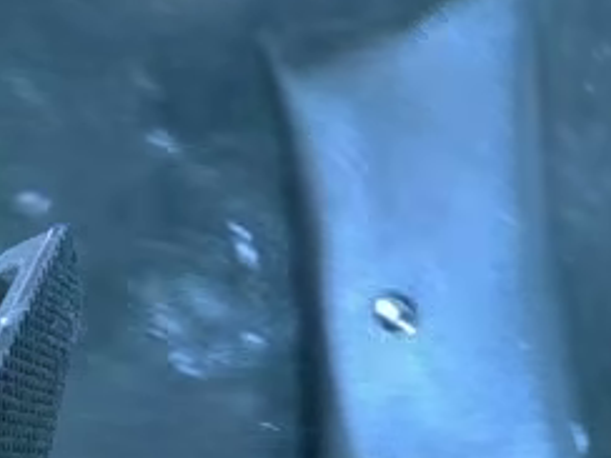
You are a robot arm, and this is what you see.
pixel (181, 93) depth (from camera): 226 millimetres.
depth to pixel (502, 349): 195 millimetres.
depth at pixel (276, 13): 237 millimetres.
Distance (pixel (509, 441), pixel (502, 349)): 22 millimetres.
